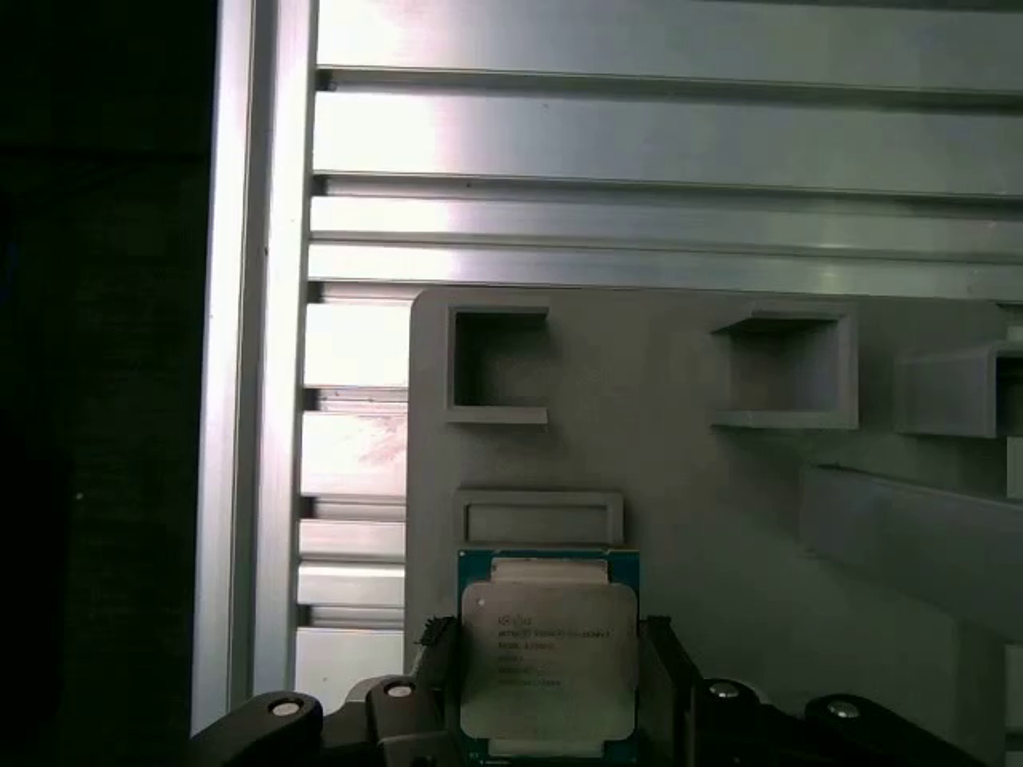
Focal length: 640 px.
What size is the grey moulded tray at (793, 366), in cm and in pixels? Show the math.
Real size ≈ 3.8 cm
Edges: (785, 302), (785, 427)
Size in the image = 427 - 302 = 125 px
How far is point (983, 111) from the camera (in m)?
0.238
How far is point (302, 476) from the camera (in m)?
0.234
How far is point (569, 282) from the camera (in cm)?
23.4
